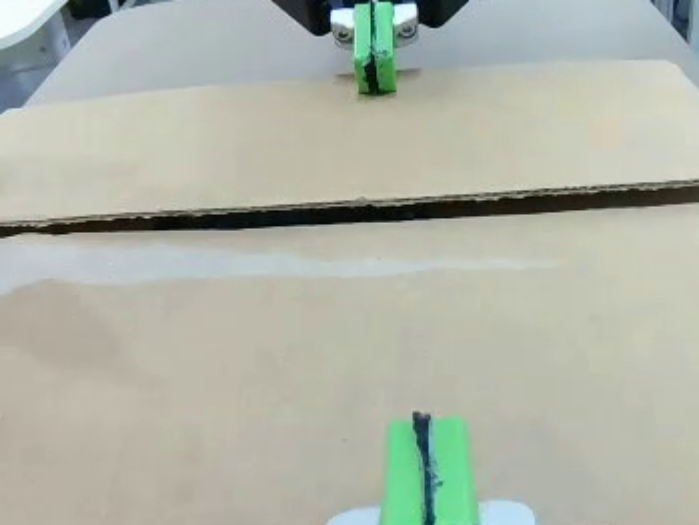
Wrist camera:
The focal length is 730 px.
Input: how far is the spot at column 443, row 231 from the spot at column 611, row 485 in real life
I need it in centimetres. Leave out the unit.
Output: 11
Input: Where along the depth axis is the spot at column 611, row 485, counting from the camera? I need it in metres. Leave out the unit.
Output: 0.15
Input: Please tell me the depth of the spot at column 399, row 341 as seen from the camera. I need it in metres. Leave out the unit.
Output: 0.19
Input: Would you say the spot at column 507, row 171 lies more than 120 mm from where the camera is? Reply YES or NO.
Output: YES
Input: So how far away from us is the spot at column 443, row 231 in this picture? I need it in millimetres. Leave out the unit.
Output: 232
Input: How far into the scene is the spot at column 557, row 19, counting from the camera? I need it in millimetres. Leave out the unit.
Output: 624
